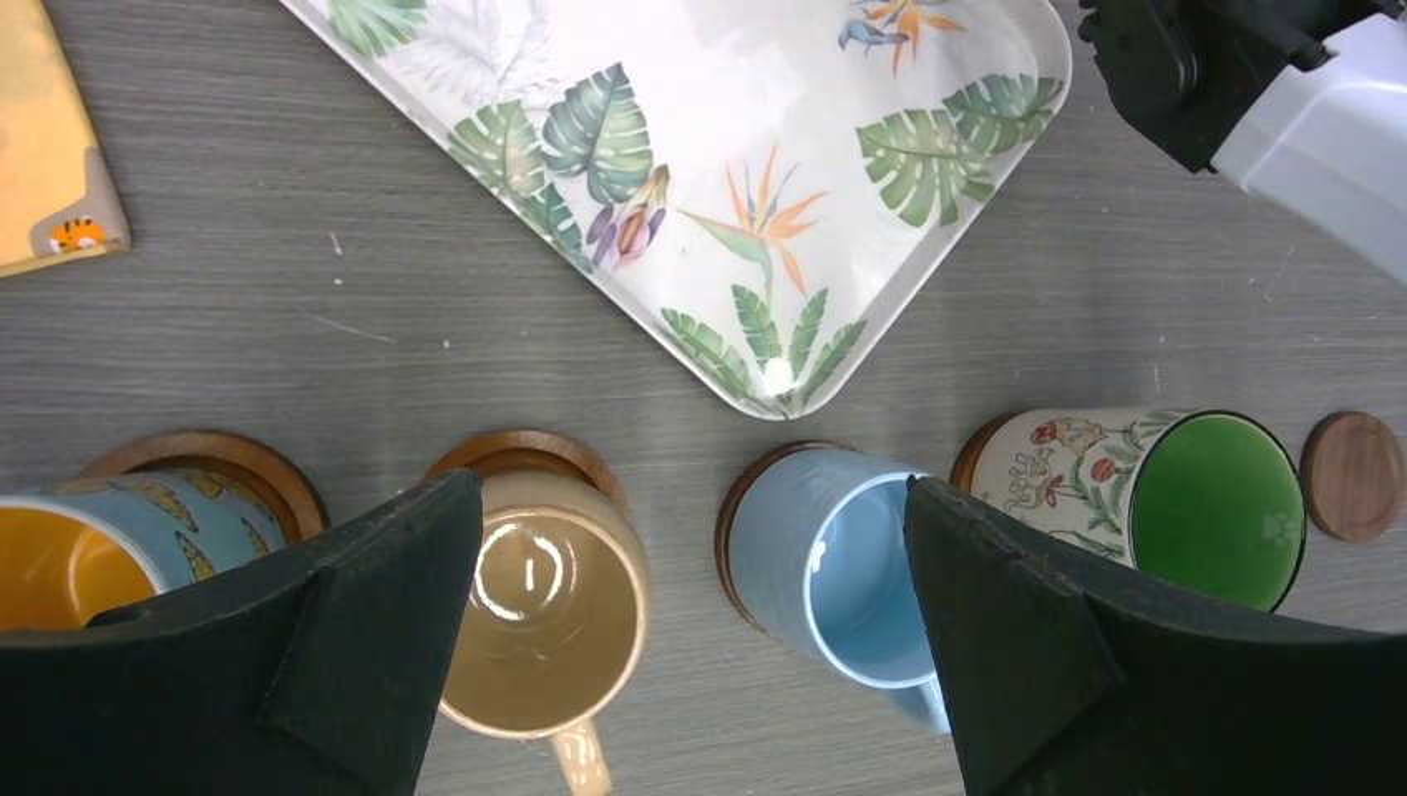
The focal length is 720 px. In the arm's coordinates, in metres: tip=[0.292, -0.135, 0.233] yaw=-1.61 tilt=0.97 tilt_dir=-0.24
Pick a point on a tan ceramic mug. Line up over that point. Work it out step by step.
Tan ceramic mug: at (555, 626)
Spot straight below the gripper: (579, 467)
Error right in the picture ≈ -0.012 m
Error up in the picture ≈ -0.069 m
Picture right, in the arm's axes = (cos(yaw), sin(yaw)) = (cos(-1.61), sin(-1.61)) = (-0.039, -0.999)
Picture up, in the arm's axes = (-sin(yaw), cos(yaw)) = (0.999, -0.039)
Move = error right * picture right + error up * picture up = -0.012 * (-0.039, -0.999) + (-0.069) * (0.999, -0.039) = (-0.068, 0.015) m
Target = tip + move = (0.292, -0.135) + (-0.068, 0.015) = (0.224, -0.120) m
Distance to move = sqrt((-0.068)^2 + 0.015^2) = 0.070 m
Already lined up (within 0.02 m)? 0.070 >= 0.02, so no
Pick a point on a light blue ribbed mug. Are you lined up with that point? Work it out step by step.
Light blue ribbed mug: at (808, 539)
Spot straight below the gripper: (579, 467)
Error right in the picture ≈ 0.084 m
Error up in the picture ≈ -0.028 m
Picture right, in the arm's axes = (cos(yaw), sin(yaw)) = (cos(-1.61), sin(-1.61)) = (-0.039, -0.999)
Picture up, in the arm's axes = (-sin(yaw), cos(yaw)) = (0.999, -0.039)
Move = error right * picture right + error up * picture up = 0.084 * (-0.039, -0.999) + (-0.028) * (0.999, -0.039) = (-0.031, -0.083) m
Target = tip + move = (0.292, -0.135) + (-0.031, -0.083) = (0.261, -0.218) m
Distance to move = sqrt((-0.031)^2 + (-0.083)^2) = 0.089 m
Lined up (within 0.02 m)? 0.089 >= 0.02, so no
